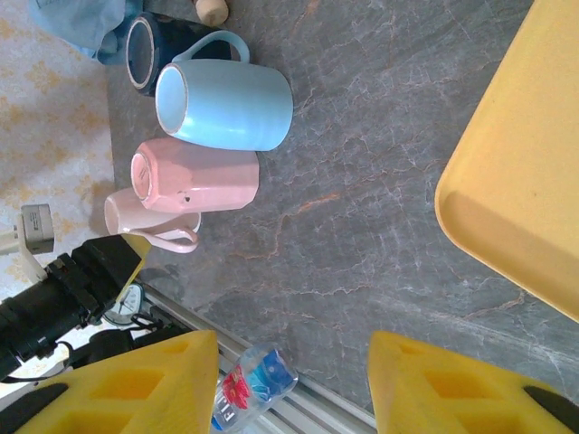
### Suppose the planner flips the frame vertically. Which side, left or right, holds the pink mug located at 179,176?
Left

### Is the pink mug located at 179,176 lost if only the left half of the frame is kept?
No

